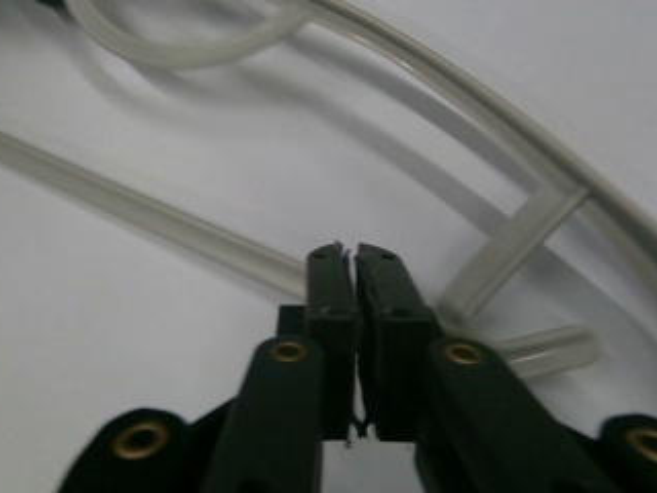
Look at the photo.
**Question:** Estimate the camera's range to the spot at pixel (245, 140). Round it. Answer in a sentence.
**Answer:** The z-distance from the camera to the spot at pixel (245, 140) is 0.17 m.

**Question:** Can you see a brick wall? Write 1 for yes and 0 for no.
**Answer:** 0

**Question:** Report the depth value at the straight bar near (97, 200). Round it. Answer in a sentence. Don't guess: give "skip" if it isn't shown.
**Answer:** From the lens, the straight bar near (97, 200) is about 0.16 m away.

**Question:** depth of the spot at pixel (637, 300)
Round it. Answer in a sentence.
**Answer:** Relative to the camera, the spot at pixel (637, 300) sits at a depth of 0.12 m.

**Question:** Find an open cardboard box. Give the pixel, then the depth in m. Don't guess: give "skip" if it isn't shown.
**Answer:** skip

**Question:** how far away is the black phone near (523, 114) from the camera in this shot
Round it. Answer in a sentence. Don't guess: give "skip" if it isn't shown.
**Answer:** skip

